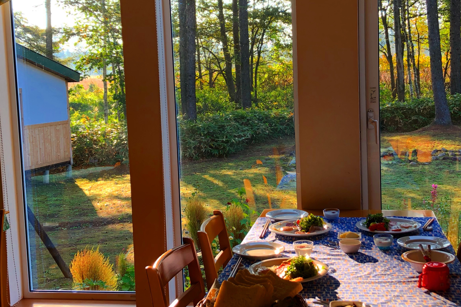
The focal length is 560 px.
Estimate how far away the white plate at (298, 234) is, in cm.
240.0
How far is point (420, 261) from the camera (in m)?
1.986
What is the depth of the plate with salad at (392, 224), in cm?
238.3
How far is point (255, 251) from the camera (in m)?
2.166
